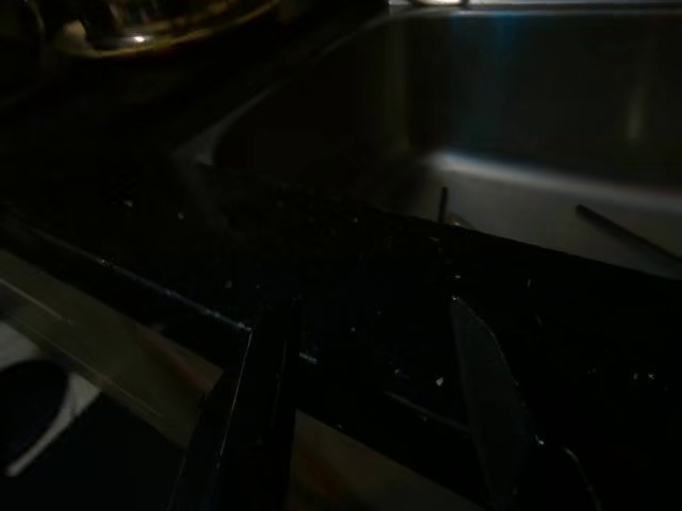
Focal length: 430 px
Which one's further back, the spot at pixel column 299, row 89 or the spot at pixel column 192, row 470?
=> In this photo, of the spot at pixel column 299, row 89 and the spot at pixel column 192, row 470, the more distant one is the spot at pixel column 299, row 89.
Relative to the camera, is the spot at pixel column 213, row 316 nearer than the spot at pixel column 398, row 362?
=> no
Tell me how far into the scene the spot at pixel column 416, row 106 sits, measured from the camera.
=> The range from the camera to the spot at pixel column 416, row 106 is 43.7cm.
